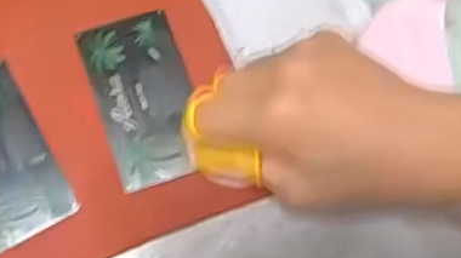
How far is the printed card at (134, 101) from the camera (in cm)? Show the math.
Endpoints: (120, 19), (172, 181)
Actual size ~ 8.5 cm
Size in pixels = sqrt((172 - 120)**2 + (181 - 19)**2) = 170 px
Focal length ~ 680 px
Distance from the camera = focal length * actual size / size in pixels = 680 * 8.5 / 170 = 34.0 cm
